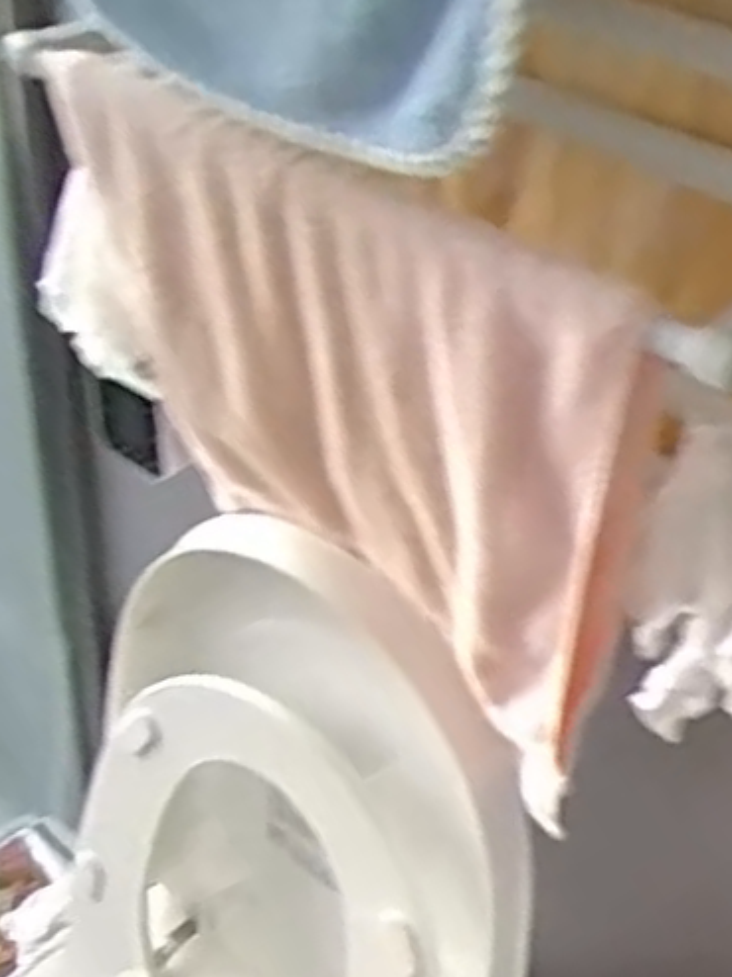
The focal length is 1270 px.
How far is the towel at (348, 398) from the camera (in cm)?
64.1
